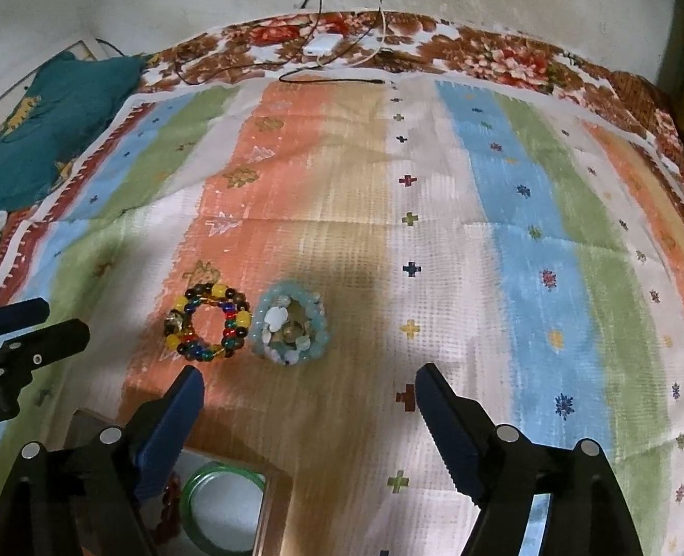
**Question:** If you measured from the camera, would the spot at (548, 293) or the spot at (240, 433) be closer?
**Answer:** the spot at (240, 433)

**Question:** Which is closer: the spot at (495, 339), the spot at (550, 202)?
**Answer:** the spot at (495, 339)

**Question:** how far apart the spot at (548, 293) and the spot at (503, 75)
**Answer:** about 59.4 cm

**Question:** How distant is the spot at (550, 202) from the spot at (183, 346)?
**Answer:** about 41.7 cm

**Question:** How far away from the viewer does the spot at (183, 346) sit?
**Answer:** about 23.3 cm

